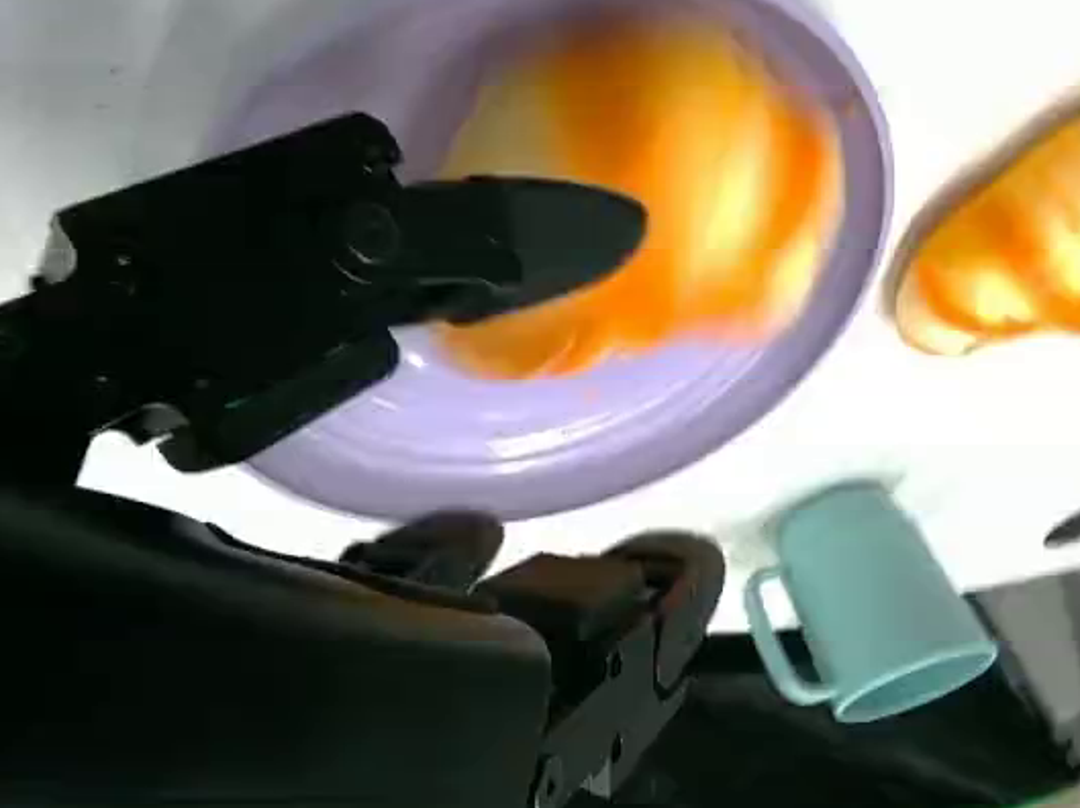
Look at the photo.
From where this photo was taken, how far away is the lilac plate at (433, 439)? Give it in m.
0.263
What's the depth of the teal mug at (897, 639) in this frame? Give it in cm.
34.2
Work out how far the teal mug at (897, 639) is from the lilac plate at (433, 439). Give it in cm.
21.8
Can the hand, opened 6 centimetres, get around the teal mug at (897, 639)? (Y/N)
N
